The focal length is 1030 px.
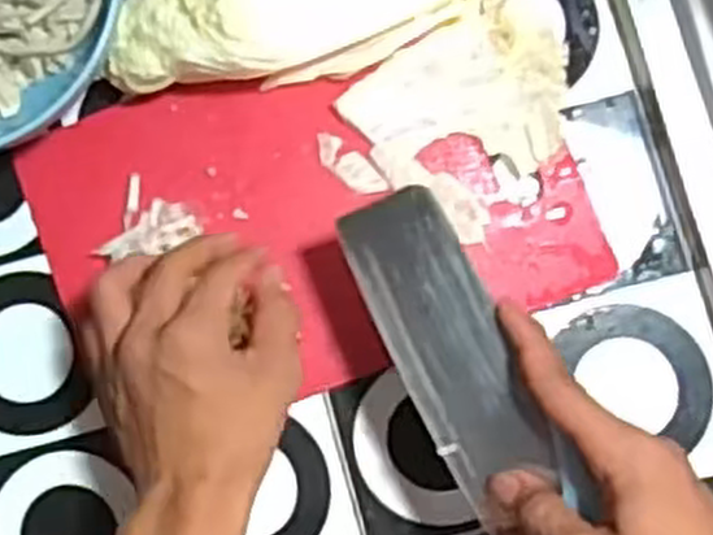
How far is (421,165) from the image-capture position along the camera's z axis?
53.5cm

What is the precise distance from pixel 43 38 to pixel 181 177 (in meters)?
0.10

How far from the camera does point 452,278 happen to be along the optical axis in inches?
17.76

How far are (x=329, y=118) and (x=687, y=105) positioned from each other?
0.595 ft

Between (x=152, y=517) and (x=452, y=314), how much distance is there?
15.2cm

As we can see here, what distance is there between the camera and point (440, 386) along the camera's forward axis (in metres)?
0.46

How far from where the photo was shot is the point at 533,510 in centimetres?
42.2

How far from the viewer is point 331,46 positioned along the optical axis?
1.697 feet

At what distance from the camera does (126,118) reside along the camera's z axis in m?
0.54

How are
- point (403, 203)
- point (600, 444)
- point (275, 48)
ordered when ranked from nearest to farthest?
point (600, 444) → point (403, 203) → point (275, 48)

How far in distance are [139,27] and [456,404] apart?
238 millimetres

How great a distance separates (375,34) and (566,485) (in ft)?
0.78

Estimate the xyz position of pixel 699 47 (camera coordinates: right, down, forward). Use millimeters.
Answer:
(173, -112, 537)

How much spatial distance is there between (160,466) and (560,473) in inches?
6.52

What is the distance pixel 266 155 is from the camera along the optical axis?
1.768 ft

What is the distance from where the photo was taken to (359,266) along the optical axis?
470mm

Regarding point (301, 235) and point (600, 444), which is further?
point (301, 235)

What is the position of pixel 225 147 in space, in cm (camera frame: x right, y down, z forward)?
(-6.9, -6.3, 54.0)

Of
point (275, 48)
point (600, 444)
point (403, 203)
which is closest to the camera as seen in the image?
point (600, 444)

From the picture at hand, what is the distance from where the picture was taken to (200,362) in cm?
42.1

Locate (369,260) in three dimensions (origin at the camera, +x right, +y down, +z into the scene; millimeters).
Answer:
(6, -3, 469)

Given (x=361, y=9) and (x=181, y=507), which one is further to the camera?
(x=361, y=9)

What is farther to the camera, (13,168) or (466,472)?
(13,168)
